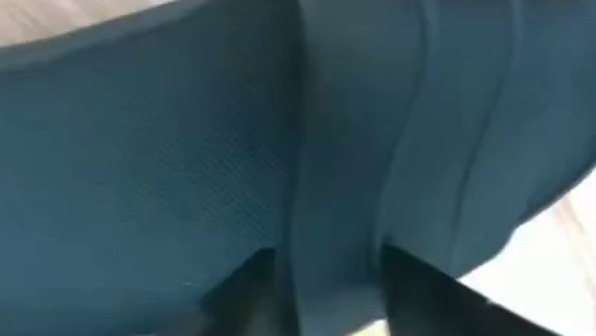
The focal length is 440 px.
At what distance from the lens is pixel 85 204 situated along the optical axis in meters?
0.11

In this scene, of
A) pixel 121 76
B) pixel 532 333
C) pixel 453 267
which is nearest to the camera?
pixel 532 333

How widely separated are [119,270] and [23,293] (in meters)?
0.03

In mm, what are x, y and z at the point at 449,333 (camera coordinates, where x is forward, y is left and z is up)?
(70, -24, -27)

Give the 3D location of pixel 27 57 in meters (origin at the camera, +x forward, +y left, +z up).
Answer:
(0.107, 0.066, 0.027)

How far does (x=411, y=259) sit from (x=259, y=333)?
0.04 meters

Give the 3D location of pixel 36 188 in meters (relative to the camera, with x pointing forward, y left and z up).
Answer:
(0.111, 0.067, -0.005)

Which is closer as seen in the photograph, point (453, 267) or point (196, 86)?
point (196, 86)

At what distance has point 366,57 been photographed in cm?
10.9

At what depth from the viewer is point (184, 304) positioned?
0.13 m

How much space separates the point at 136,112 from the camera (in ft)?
0.36

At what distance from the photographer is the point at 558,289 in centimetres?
21.0

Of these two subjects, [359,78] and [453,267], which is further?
[453,267]

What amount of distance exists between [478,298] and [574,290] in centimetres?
17.5

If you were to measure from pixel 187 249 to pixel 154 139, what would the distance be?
33 mm

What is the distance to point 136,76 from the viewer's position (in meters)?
0.11

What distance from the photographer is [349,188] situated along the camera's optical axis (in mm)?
120

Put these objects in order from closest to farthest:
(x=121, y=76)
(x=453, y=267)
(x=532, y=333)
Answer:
1. (x=532, y=333)
2. (x=121, y=76)
3. (x=453, y=267)

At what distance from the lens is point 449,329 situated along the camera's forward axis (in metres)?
0.07

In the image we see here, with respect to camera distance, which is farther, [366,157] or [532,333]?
[366,157]

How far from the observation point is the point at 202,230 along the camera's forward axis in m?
0.12

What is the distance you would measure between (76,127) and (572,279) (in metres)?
0.22

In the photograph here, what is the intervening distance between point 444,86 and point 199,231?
7.8 cm
